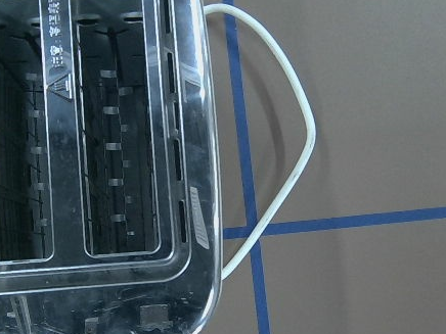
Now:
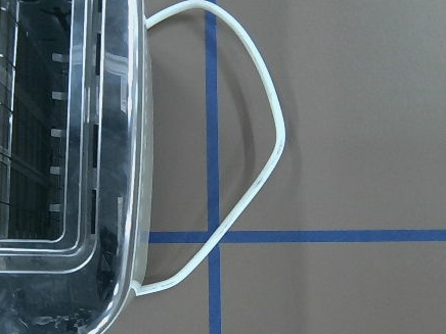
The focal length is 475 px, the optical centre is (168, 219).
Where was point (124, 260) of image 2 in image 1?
[216, 264]
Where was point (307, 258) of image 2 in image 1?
[343, 243]
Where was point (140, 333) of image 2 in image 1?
hidden
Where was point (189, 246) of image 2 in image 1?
[230, 242]
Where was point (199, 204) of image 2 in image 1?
[237, 201]
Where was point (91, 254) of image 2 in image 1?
[187, 261]
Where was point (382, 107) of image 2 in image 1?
[399, 94]
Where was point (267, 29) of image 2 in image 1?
[285, 27]
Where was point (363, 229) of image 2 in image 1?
[392, 211]
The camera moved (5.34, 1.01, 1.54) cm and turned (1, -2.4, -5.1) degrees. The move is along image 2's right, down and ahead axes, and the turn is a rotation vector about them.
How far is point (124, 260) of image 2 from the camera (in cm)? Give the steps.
Match in image 1: (216, 264)
Lens distortion: small
With the camera's turn undone = (216, 264) rotated by (-1, 2.4, 5.1) degrees = (232, 278)
Parallax in x = 232 − 124 = 108 px
Pixels from centre = 232 − 168 = 64 px
Depth = (focal length × move right − pixels from centre × move ahead) / parallax = (475 × 5.34 − 64 × 1.54) / 108 = (2536.5 − 98.56) / 108 = 2437.94 / 108 = 22.6 cm
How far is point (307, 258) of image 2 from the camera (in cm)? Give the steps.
Match in image 1: (343, 243)
Lens distortion: small
With the camera's turn undone = (343, 243) rotated by (-1, 2.4, 5.1) degrees = (363, 268)
Parallax in x = 363 − 307 = 56 px
Pixels from centre = 363 − 168 = 195 px
Depth = (focal length × move right − pixels from centre × move ahead) / parallax = (475 × 5.34 − 195 × 1.54) / 56 = (2536.5 − 300.3) / 56 = 2236.2 / 56 = 39.9 cm
